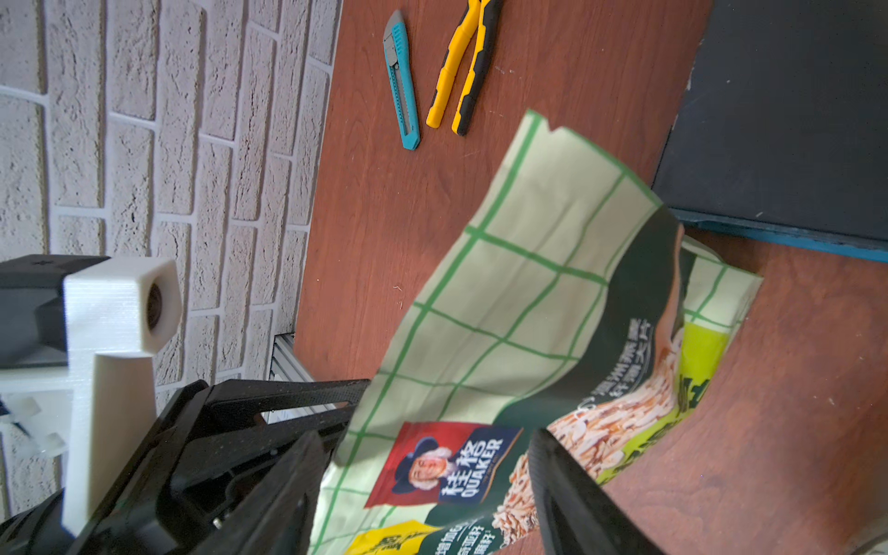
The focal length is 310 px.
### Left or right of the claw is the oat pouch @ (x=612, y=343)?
right

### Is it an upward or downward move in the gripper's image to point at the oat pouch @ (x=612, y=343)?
up

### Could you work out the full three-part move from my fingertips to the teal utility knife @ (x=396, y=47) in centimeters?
4.2 to the left; 14.7 up; 38.4 forward

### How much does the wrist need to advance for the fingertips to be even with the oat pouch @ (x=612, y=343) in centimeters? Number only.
1.5

